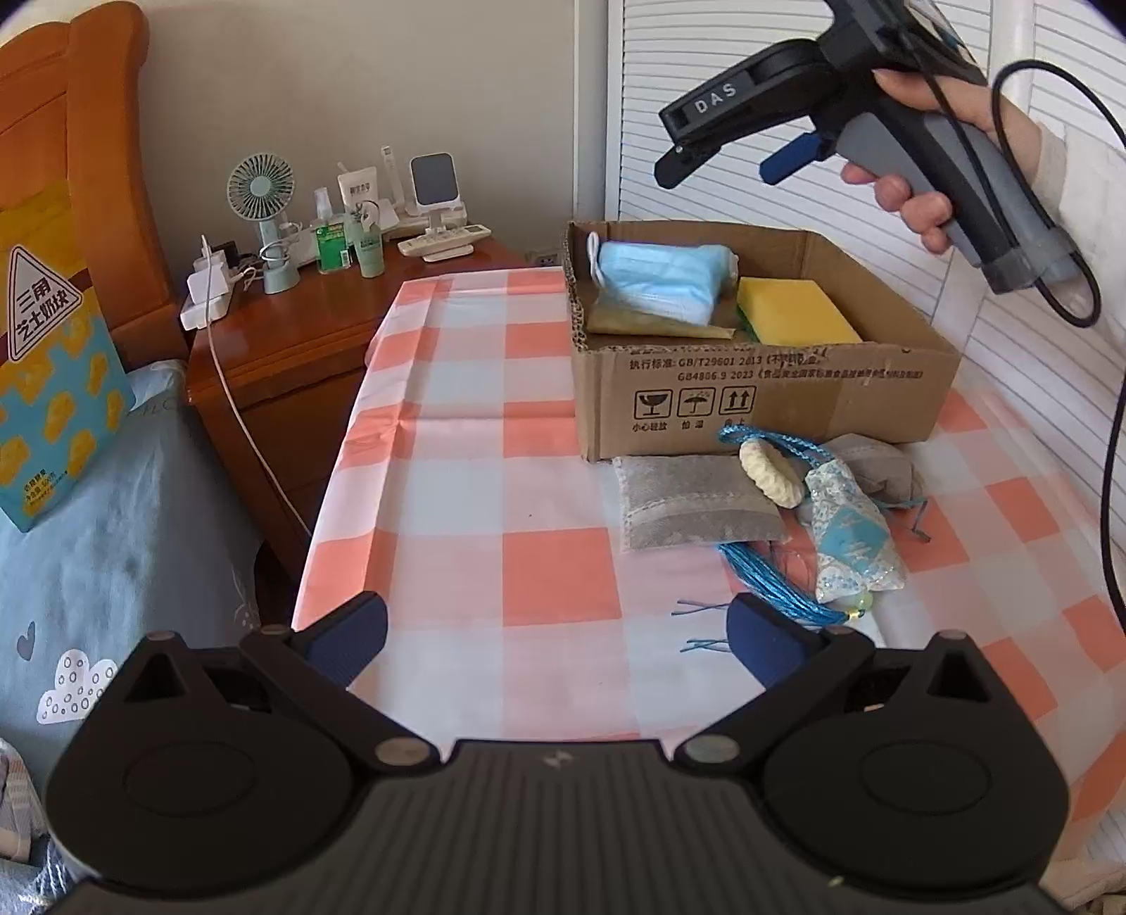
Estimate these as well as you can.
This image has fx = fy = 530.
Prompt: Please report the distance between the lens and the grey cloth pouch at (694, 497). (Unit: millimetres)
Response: 259 mm

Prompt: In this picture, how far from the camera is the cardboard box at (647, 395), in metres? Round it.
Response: 0.27 m

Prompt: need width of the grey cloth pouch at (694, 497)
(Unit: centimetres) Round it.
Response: 7 cm

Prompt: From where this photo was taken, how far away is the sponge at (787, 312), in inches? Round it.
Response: 13 in

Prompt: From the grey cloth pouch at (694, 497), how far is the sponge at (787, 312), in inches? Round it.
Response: 7 in

